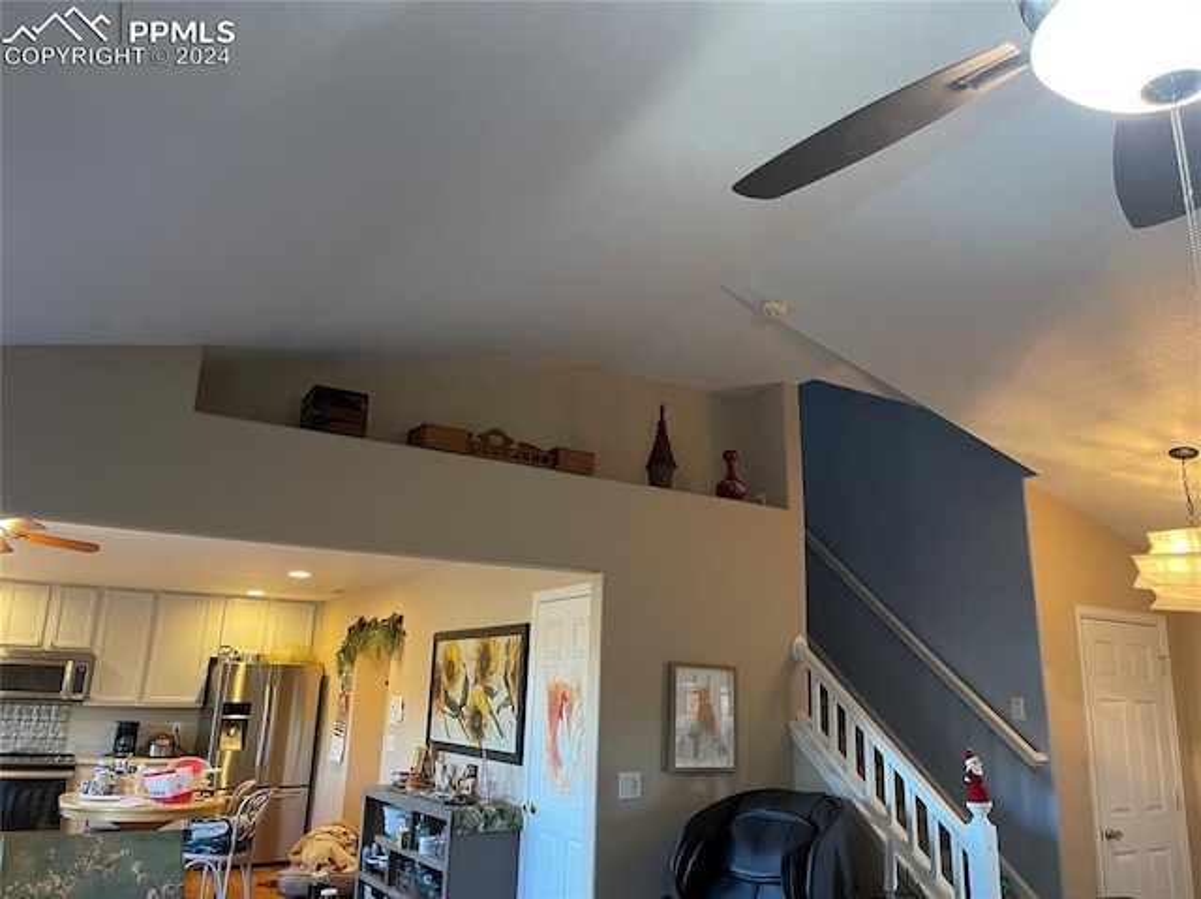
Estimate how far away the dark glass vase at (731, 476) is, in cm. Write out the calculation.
Endpoints: (737, 451), (728, 499)
True size ≈ 28.6 cm
Apparent size = √((737 - 728)² + (499 - 451)²) = 49 px
Focal length ≈ 880 px
Distance from the camera = focal length · true size / apparent size = 880 · 28.6 / 49 = 513.6 cm
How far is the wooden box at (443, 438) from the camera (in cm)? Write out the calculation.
Endpoints: (407, 431), (471, 443)
True size ≈ 30.5 cm
Apparent size = √((471 - 407)² + (443 - 431)²) = 65 px
Distance from the camera = focal length · true size / apparent size = 880 · 30.5 / 65 = 412.9 cm
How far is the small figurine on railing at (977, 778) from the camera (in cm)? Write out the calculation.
Endpoints: (967, 749), (983, 815)
True size ≈ 27.9 cm
Apparent size = √((983 - 967)² + (815 - 749)²) = 68 px
Distance from the camera = focal length · true size / apparent size = 880 · 27.9 / 68 = 361.1 cm
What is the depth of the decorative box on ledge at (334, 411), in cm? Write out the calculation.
Endpoints: (301, 405), (368, 416)
True size ≈ 30.6 cm
Apparent size = √((368 - 301)² + (416 - 405)²) = 68 px
Distance from the camera = focal length · true size / apparent size = 880 · 30.6 / 68 = 396.0 cm
